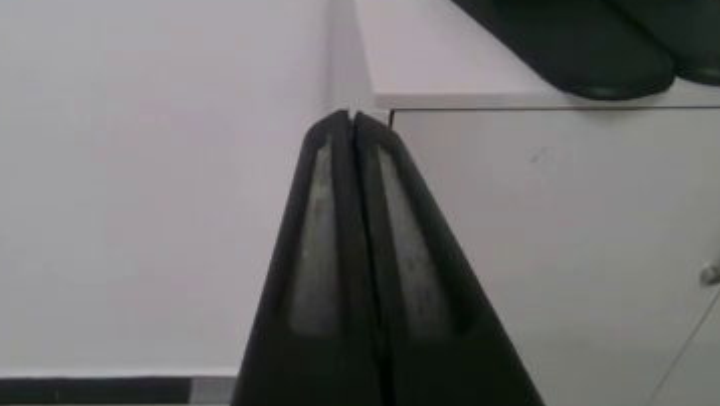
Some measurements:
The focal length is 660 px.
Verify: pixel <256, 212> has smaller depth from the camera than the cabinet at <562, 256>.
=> Nope.
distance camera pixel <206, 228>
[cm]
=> Pixel <206, 228> sits about 65.0 cm away.
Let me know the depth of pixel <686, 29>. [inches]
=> I'd say 12.4 in.
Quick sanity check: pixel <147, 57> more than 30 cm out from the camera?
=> Yep.
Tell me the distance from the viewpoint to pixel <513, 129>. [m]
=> Maybe 0.297 m.
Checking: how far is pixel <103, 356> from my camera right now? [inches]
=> 30.8 in, roughly.
